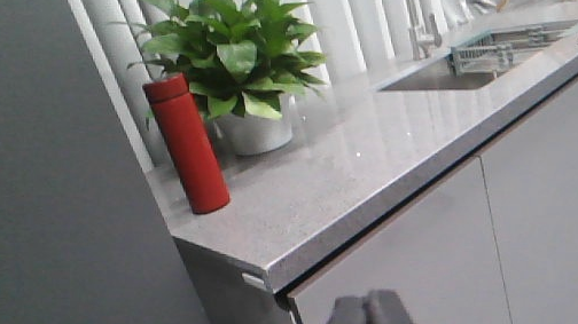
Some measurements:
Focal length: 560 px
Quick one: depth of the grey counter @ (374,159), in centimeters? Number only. 99.4
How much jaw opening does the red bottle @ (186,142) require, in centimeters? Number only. 6.4
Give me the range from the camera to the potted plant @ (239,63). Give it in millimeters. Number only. 1001
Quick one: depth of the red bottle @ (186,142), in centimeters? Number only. 89.6
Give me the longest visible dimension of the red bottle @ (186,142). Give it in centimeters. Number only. 23.0
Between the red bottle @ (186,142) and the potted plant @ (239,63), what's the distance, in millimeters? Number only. 190
